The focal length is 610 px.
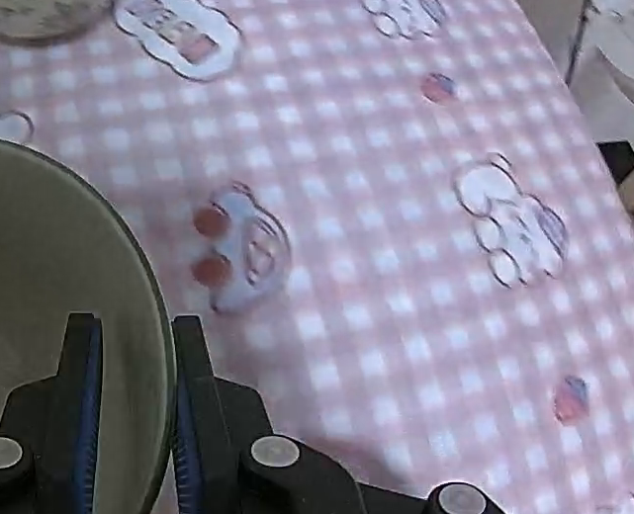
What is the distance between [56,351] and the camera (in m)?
0.141

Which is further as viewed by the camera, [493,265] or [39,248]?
[493,265]

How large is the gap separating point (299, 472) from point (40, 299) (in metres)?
0.089

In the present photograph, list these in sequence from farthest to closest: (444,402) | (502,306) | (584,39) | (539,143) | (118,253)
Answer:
(584,39) > (539,143) > (502,306) > (444,402) > (118,253)

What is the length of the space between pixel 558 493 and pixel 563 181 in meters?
0.184

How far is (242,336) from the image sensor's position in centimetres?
28.0

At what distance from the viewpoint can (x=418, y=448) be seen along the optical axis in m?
0.277

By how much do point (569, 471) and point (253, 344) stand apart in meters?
0.181

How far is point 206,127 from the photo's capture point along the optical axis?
0.324 meters

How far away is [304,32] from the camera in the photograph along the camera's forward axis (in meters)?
0.369

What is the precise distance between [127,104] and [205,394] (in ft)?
0.872

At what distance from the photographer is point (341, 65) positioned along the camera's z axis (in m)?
0.364

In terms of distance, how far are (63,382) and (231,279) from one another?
0.199 meters

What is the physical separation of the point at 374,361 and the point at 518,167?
0.157 meters

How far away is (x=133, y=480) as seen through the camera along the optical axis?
0.105m

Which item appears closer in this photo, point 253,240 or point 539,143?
point 253,240

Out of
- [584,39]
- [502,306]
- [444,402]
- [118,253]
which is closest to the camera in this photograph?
[118,253]

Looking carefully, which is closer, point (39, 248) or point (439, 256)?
point (39, 248)

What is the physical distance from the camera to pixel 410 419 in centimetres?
28.1

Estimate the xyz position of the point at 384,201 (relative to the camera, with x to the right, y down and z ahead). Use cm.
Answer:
(3.7, -2.9, 32.8)

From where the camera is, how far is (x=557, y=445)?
292mm

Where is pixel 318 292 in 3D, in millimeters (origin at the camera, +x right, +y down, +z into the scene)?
(1, 17, 298)

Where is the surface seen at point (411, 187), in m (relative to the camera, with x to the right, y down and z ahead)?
(0.054, -0.037, 0.336)
